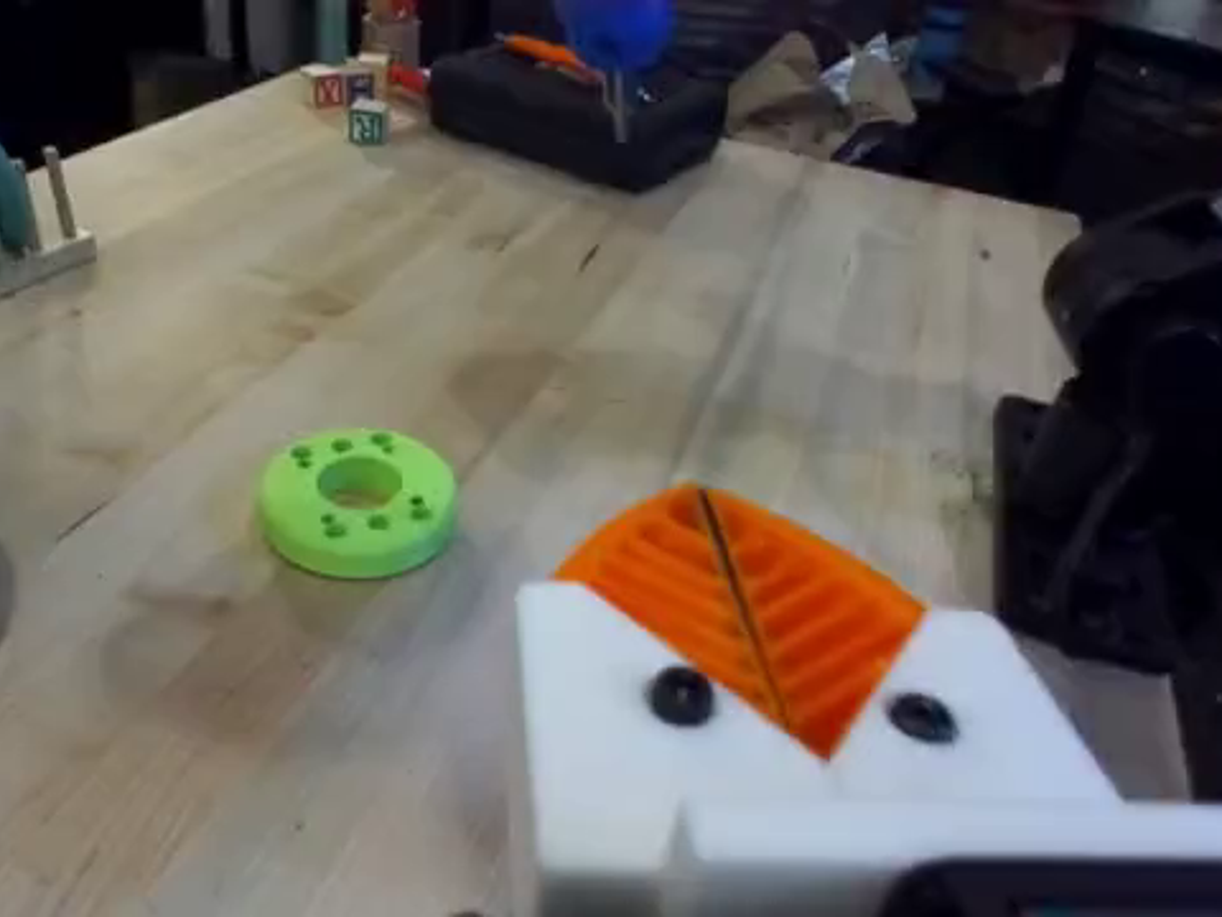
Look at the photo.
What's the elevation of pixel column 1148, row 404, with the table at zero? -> Measured up from the table, pixel column 1148, row 404 is at 99 mm.
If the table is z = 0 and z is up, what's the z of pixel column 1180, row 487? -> Relative to the table, the height of pixel column 1180, row 487 is 49 mm.
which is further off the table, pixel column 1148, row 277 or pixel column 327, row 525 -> The one that's higher is pixel column 1148, row 277.
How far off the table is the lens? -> The lens's height over the table is 284 mm.
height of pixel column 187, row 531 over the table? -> Pixel column 187, row 531 is 0 mm above the table.
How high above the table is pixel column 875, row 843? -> Relative to the table, the height of pixel column 875, row 843 is 226 mm.
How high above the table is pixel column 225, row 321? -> Relative to the table, the height of pixel column 225, row 321 is 0 mm.
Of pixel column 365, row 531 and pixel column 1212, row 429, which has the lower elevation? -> Of pixel column 365, row 531 and pixel column 1212, row 429, pixel column 365, row 531 is lower.
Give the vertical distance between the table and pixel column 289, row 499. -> Relative to the table, the height of pixel column 289, row 499 is 20 mm.
